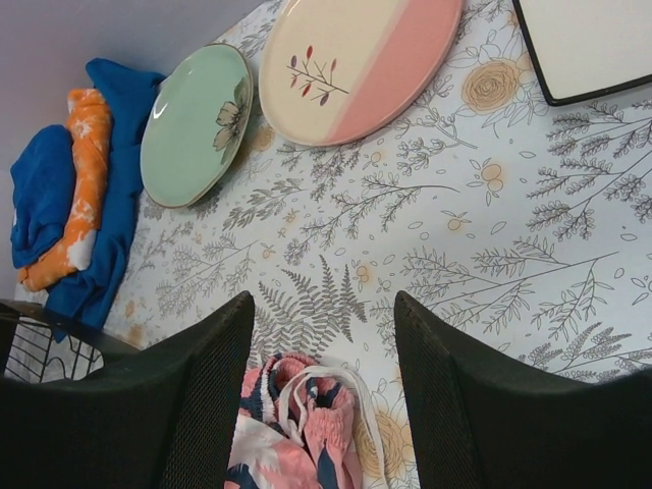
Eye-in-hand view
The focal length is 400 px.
Seen from the wrist camera, if a straight sideways move brings the gripper against the yellow flower seen at <490, 87>, which side of the yellow flower seen at <490, 87>, right or left, stays untouched?
Answer:
right
Does the yellow flower seen at <490, 87> come before or after the image centre in a right-to-left scan?
Answer:
before
